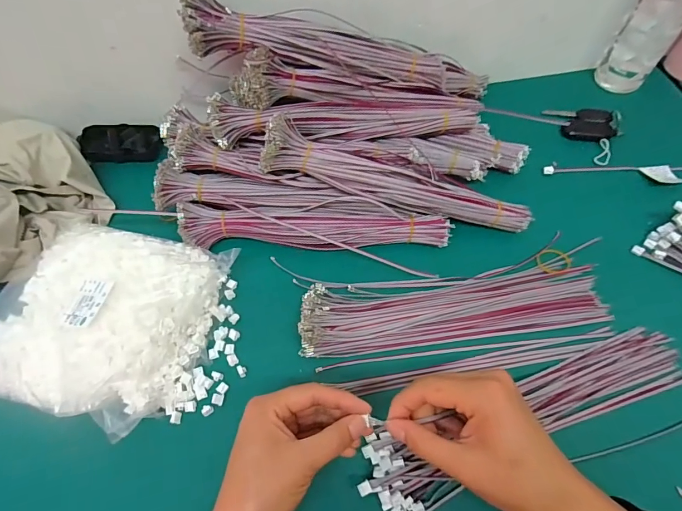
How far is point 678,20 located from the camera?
0.51 meters

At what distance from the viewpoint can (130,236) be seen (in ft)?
1.34

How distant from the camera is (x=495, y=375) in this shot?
27.4 centimetres

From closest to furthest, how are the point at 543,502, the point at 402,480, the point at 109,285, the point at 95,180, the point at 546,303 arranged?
the point at 543,502 → the point at 402,480 → the point at 109,285 → the point at 546,303 → the point at 95,180

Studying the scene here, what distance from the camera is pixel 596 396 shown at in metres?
0.37

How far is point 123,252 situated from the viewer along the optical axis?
1.297 feet

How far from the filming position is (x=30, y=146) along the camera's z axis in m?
0.44

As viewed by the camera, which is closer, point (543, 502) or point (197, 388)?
point (543, 502)

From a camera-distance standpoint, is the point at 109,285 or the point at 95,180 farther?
the point at 95,180

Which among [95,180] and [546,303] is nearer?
[546,303]

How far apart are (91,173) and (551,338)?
1.831 feet

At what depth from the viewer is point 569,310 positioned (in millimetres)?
415

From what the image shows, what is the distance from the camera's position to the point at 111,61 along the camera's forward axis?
507mm

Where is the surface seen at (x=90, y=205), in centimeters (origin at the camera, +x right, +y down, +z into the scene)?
(-31.8, -6.3, 48.3)

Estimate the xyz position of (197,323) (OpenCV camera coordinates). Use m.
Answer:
(-0.146, 0.068, 0.394)

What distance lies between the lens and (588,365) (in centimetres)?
38.3

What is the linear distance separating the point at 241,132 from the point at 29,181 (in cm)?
24.6

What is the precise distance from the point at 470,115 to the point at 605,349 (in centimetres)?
27.8

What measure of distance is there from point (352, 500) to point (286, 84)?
15.91 inches

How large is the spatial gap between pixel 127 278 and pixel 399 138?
33.2cm

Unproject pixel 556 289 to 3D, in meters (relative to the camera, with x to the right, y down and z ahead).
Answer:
(0.219, 0.035, 0.429)

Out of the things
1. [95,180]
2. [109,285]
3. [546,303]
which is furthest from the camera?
[95,180]

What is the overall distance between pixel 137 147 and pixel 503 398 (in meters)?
0.52
